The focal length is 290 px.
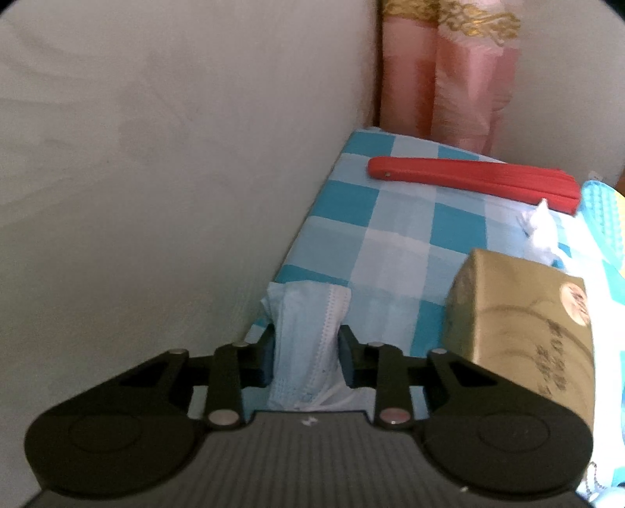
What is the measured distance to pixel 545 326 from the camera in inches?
4.58

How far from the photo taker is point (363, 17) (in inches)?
10.76

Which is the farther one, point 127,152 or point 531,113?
point 531,113

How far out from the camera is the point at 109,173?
73 mm

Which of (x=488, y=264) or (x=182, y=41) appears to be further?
(x=488, y=264)

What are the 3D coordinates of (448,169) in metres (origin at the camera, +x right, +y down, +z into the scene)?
(0.150, -0.101, 0.279)

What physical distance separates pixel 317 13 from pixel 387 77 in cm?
29.6

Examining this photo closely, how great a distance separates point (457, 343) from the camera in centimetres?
14.2

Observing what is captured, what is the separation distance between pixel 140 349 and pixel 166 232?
0.165ft

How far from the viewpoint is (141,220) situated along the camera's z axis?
0.092 metres

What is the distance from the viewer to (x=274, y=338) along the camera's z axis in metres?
0.134

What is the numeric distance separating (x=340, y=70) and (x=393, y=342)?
260 millimetres

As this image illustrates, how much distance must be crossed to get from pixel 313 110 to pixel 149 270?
0.184 meters

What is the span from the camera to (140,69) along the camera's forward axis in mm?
67

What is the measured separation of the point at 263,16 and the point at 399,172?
8.33 inches

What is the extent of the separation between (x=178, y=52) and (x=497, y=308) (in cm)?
18.6

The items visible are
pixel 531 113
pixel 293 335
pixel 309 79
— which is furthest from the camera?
pixel 531 113

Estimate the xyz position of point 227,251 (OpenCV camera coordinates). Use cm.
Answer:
(-4.5, -0.6, 15.6)

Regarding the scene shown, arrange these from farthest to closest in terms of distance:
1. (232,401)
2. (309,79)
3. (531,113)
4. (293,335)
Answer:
(531,113)
(309,79)
(293,335)
(232,401)

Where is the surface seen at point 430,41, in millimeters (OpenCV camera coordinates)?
(185, -339, 322)

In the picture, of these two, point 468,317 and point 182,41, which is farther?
point 468,317

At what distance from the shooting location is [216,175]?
12.8 cm

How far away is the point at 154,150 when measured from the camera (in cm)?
8.8
